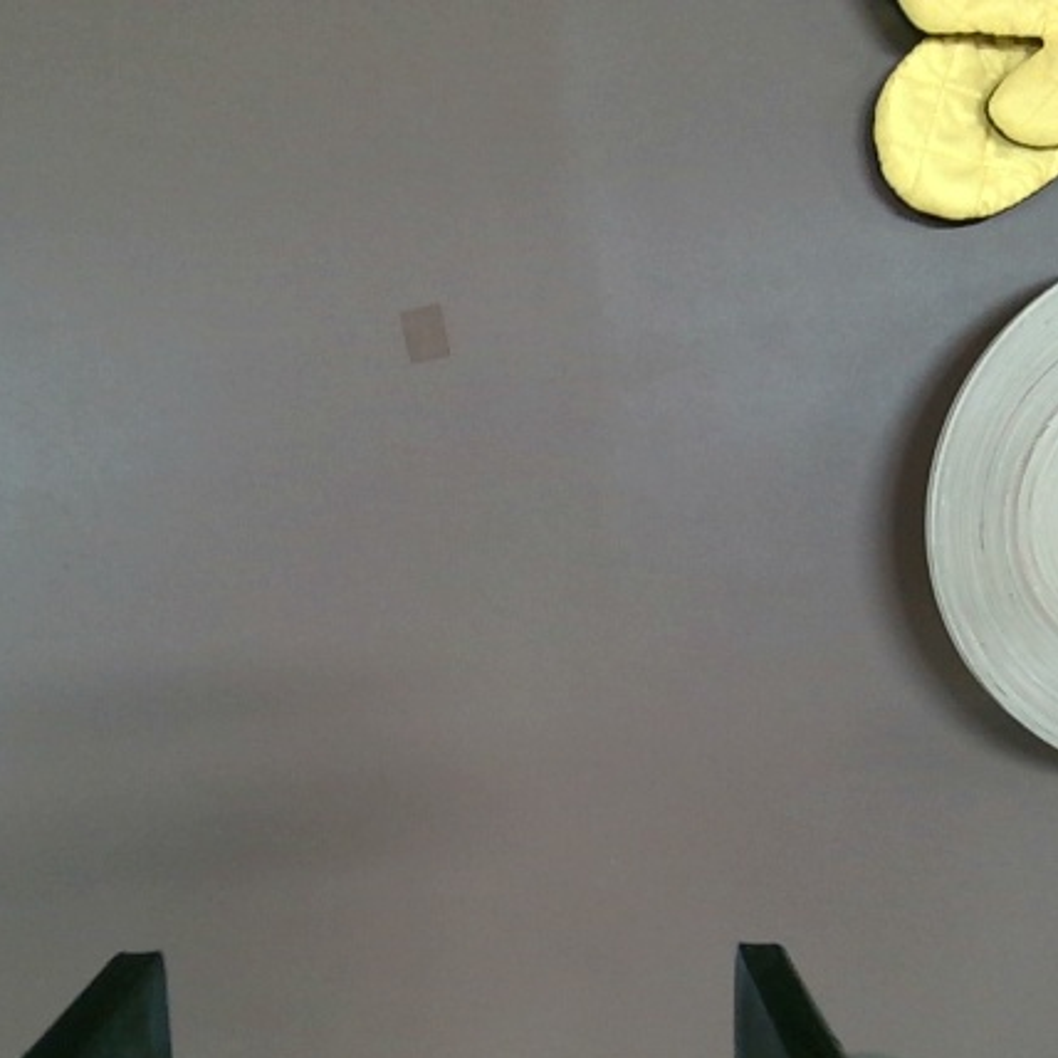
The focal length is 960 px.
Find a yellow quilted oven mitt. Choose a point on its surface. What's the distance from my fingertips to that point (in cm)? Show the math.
Where the fingertips would meet: at (456, 966), depth: about 16.4 cm
Yellow quilted oven mitt: at (945, 159), depth: about 51.5 cm
Ahead = object depth - fingertip depth = 51.5 - 16.4 = 35.1 cm
Right of the fingertips: about 24.3 cm
Down from the fingertips: about -30.3 cm
Straight-line distance = sqrt(ahead^2 + right^2 + down^2) = sqrt(35.1^2 + 24.3^2 + (-30.3)^2) = 52.4 cm
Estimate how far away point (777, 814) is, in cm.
57.8
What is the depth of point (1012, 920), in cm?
58.5
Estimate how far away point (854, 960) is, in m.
0.589
